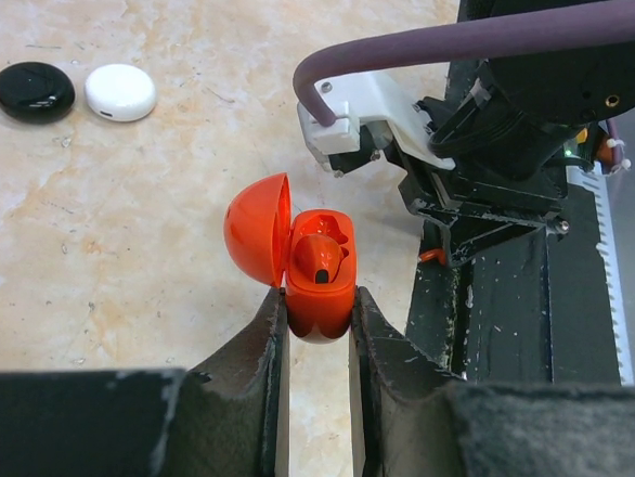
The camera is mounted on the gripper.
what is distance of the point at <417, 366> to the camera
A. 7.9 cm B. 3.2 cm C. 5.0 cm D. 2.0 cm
A
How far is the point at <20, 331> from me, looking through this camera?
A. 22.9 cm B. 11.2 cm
A
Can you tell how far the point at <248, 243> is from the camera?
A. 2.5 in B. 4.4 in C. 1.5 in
B
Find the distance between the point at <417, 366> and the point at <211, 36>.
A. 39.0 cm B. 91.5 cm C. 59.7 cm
A
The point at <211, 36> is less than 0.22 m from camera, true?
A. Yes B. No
B
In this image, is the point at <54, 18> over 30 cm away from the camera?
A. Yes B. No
A
